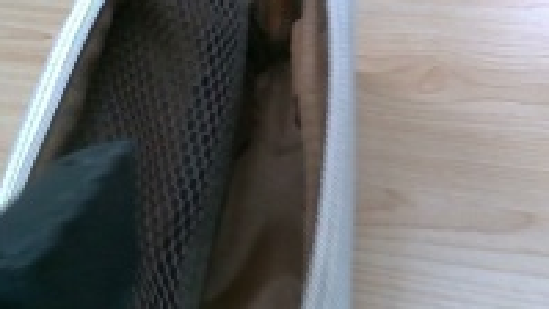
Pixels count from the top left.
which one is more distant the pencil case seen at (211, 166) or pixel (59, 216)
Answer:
The pencil case seen at (211, 166).
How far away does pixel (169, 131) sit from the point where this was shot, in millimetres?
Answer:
184 mm.
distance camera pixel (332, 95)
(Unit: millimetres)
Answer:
126 mm.
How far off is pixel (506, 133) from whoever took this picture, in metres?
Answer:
0.232 m.
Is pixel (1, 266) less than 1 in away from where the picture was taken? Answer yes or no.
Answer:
No.
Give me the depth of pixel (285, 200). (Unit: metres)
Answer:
0.235 m.
